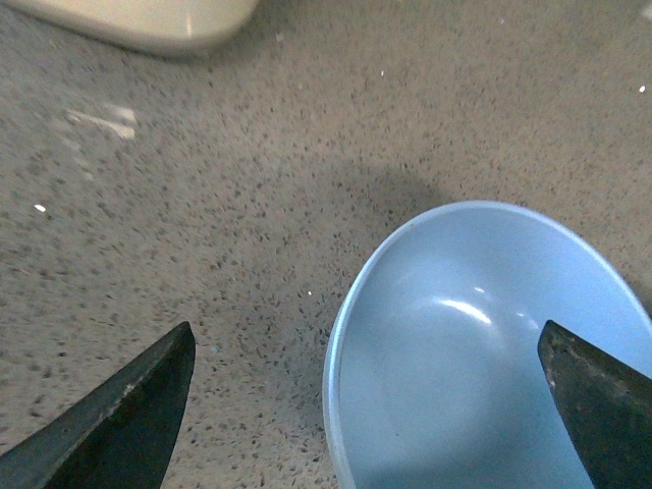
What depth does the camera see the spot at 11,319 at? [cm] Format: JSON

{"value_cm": 14.0}

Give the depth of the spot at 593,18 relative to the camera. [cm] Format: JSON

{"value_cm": 34.7}

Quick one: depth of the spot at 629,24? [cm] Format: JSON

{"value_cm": 36.3}

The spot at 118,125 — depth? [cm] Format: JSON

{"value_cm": 17.7}

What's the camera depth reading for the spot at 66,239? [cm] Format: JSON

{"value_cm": 15.4}

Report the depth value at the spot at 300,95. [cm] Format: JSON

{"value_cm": 21.4}

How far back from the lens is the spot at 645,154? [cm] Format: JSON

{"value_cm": 29.5}

